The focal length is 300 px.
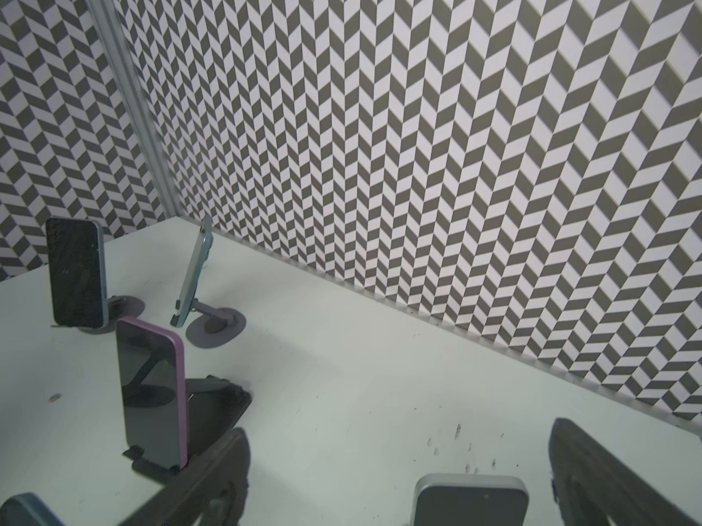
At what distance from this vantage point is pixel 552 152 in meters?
0.332

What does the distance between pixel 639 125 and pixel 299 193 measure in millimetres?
509

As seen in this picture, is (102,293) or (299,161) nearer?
(102,293)

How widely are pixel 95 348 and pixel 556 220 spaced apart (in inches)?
26.87

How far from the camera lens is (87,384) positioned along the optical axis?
17.10 inches

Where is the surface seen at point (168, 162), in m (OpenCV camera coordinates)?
(-0.442, -0.228, 0.805)

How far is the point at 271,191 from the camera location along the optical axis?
0.640 meters

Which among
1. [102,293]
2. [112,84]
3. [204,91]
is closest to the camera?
[102,293]

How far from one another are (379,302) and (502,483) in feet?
1.326

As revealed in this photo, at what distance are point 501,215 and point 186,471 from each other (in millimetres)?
426

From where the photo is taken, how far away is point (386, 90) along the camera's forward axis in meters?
0.418

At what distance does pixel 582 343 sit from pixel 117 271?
0.842 m

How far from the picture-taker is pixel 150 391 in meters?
0.296

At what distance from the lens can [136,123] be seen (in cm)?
75.1

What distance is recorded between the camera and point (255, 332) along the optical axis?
504 mm

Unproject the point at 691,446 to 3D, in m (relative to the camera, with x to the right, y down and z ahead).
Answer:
(0.448, 0.227, 0.317)

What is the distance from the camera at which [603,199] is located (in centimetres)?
32.1

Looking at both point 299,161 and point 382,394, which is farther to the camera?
point 299,161

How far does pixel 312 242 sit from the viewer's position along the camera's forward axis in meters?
0.636

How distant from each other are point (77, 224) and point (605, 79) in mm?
666

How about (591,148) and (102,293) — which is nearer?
(591,148)

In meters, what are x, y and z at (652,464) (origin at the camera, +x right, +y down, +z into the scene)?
(0.376, 0.236, 0.306)

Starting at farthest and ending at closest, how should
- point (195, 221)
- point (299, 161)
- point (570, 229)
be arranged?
point (195, 221) > point (299, 161) > point (570, 229)
